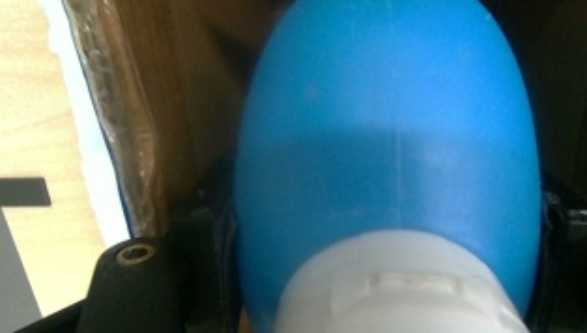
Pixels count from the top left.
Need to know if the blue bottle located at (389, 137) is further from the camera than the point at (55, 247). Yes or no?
No
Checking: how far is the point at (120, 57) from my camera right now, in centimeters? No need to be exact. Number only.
7
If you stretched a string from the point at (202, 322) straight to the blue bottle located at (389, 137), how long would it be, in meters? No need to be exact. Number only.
0.05
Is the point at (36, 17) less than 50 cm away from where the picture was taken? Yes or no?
Yes
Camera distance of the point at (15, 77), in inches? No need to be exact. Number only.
10
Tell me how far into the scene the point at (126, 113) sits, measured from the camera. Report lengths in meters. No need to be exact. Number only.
0.07
